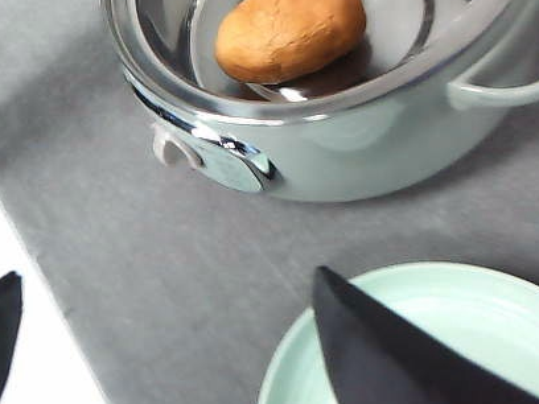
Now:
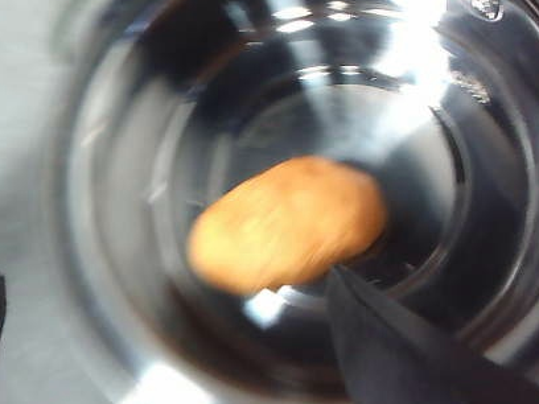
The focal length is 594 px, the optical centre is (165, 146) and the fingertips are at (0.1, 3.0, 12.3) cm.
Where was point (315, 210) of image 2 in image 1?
out of view
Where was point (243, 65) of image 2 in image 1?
out of view
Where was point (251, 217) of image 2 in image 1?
[263, 7]
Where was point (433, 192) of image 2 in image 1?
[407, 23]
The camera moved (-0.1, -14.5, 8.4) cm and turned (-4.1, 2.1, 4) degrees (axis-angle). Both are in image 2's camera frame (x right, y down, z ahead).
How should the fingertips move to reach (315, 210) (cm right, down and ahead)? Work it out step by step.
Match in image 1: out of view, so can't triangulate
Estimated depth ≈ 26.1 cm
Right of the camera = (x - centre x) * depth / focal length = (315 - 165) * 26.1 / 594 = 6.6 cm
Down from the camera = (y - centre y) * depth / focal length = (210 - 146) * 26.1 / 594 = 2.8 cm
Offset = (right, down, depth) - fingertips = (6.6, 2.8, 26.1) - (0.1, 3.0, 12.3) = (6.5, -0.2, 13.8) cm
Is that point where the fingertips would close? no
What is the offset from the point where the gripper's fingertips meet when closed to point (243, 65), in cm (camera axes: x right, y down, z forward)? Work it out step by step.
Match in image 1: out of view, so can't triangulate
Estimated depth ≈ 34.8 cm
Right of the camera = (x - centre x) * depth / focal length = (243 - 165) * 34.8 / 594 = 4.6 cm
Down from the camera = (y - centre y) * depth / focal length = (65 - 146) * 34.8 / 594 = -4.7 cm
Offset = (right, down, depth) - fingertips = (4.6, -4.7, 34.8) - (0.1, 3.0, 12.3) = (4.5, -7.7, 22.5) cm
Is that point where the fingertips would close? no
